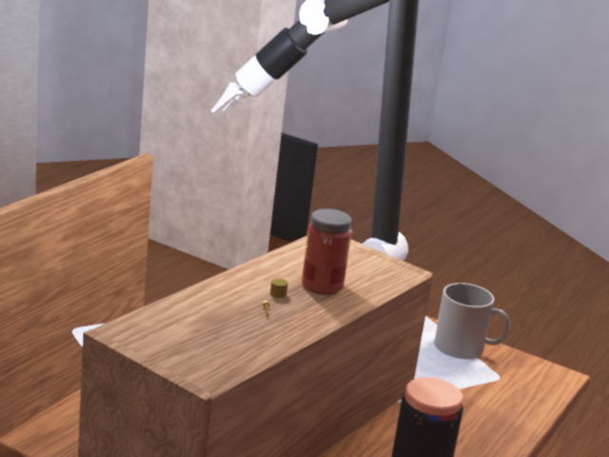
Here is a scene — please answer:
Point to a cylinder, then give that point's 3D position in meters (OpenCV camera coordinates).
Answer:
(279, 288), at (-0.036, 0.085, 1.607)

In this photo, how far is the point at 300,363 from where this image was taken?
1498 mm

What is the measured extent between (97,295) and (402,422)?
938 millimetres

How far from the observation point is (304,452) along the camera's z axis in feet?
5.238

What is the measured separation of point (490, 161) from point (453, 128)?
0.337 m

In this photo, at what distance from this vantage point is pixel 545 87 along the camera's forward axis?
15.739 feet

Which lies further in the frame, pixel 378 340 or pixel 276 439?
pixel 378 340

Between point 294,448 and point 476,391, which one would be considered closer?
point 294,448

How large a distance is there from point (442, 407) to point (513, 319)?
2.495 meters

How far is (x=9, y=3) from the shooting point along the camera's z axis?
3.677 metres

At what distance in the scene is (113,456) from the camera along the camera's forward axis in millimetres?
1490

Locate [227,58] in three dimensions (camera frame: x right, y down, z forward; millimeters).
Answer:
(-259, -575, 3786)

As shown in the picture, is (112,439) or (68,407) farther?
(68,407)

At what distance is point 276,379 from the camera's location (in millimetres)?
1462

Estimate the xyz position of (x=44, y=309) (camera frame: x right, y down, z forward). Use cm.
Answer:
(-50.4, 15.8, 216.6)

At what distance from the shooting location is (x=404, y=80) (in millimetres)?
1863

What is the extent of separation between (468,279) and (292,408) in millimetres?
2775

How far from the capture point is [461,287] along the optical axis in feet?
6.511
